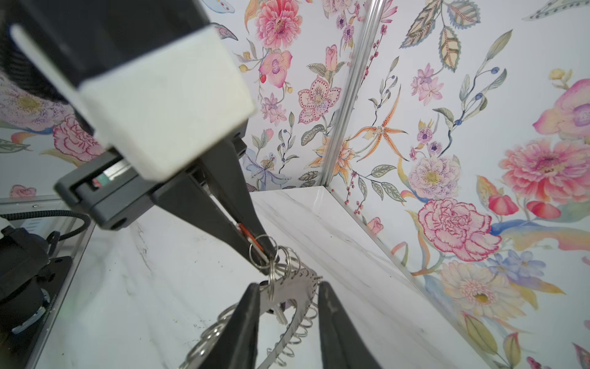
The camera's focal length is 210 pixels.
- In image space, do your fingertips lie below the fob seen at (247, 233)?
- yes
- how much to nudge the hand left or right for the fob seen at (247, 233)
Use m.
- left: 0.023 m
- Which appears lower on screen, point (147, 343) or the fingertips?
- point (147, 343)
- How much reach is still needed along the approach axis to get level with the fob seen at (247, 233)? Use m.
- 0.034 m
